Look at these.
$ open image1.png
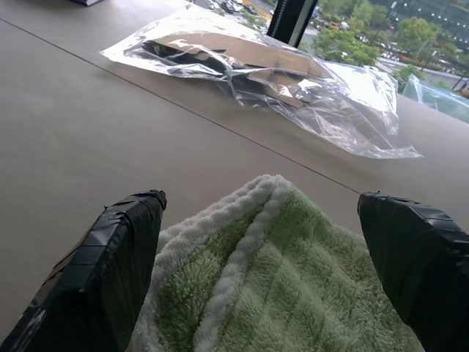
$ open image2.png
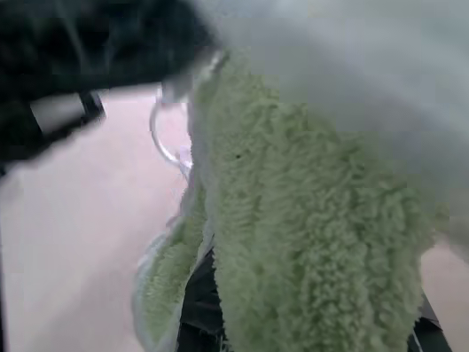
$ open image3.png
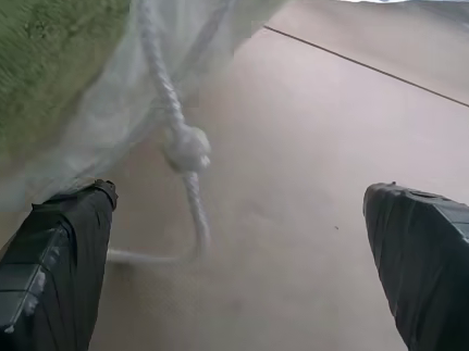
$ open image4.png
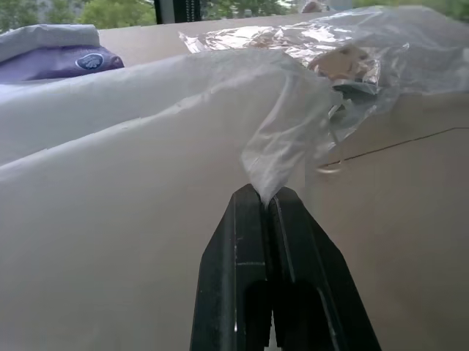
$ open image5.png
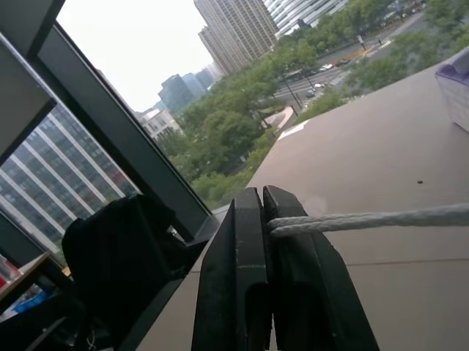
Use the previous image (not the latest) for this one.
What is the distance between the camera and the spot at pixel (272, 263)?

It's 6.5 centimetres away.

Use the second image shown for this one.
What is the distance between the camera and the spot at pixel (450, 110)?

Close to 6.9 centimetres.

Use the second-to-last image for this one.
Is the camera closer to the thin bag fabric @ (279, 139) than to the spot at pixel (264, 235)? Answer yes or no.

no

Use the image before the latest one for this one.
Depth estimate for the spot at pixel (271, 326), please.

Roughly 6.3 centimetres from the viewpoint.

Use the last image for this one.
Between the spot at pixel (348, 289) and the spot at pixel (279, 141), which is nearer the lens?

The spot at pixel (348, 289) is closest.

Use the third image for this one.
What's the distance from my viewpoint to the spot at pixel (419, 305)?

I'd estimate 8.0 centimetres.

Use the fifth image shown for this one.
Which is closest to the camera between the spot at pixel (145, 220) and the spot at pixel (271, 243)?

That's the spot at pixel (271, 243).

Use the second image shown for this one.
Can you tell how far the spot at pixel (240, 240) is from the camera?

It's roughly 5.9 centimetres from the lens.

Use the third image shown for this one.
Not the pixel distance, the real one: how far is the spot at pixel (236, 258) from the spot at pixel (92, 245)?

Close to 5.4 centimetres.

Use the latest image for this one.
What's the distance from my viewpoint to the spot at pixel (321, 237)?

I'd say 6.8 centimetres.

